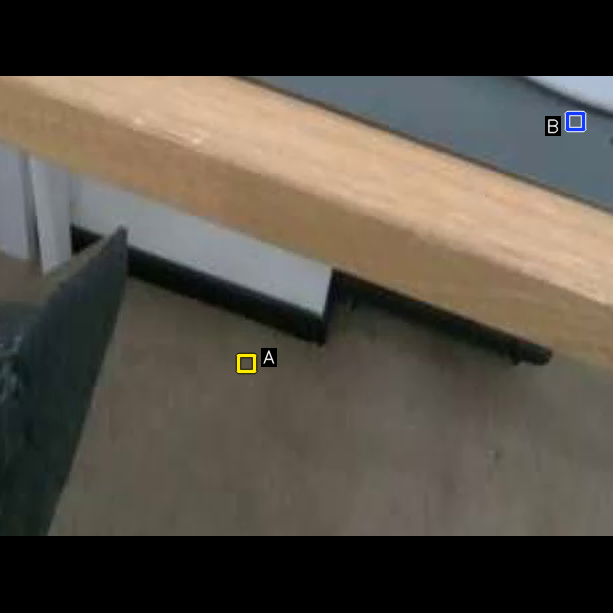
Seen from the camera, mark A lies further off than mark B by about 86 cm.
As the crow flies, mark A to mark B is 90 cm.
